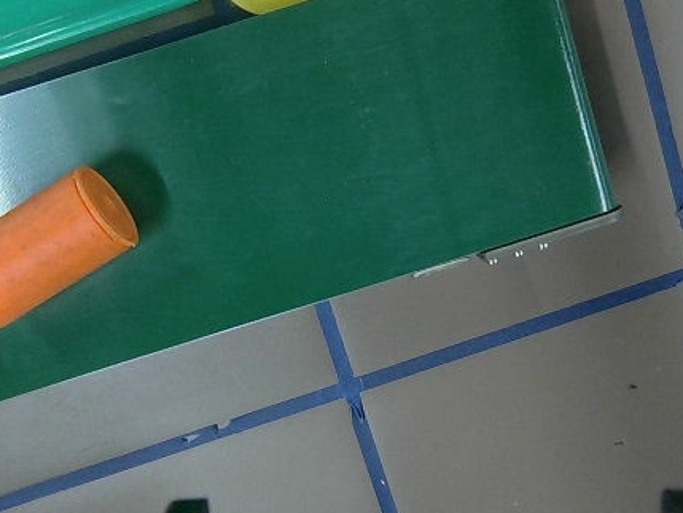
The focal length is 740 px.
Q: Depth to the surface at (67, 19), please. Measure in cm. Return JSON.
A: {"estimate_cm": 42.6}
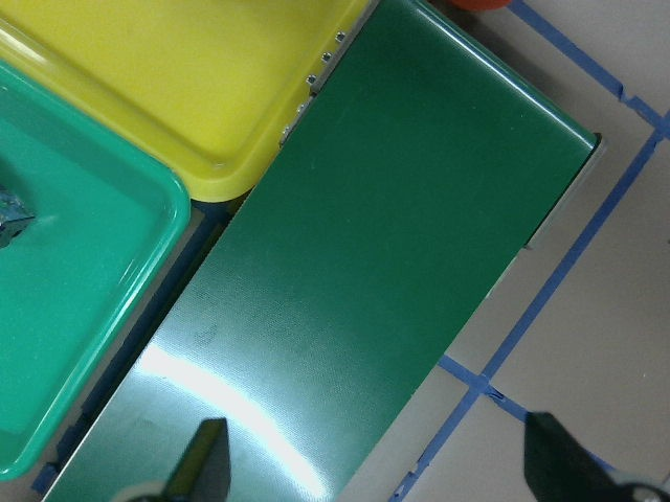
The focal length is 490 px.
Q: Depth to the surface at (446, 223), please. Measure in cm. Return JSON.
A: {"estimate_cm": 28.3}
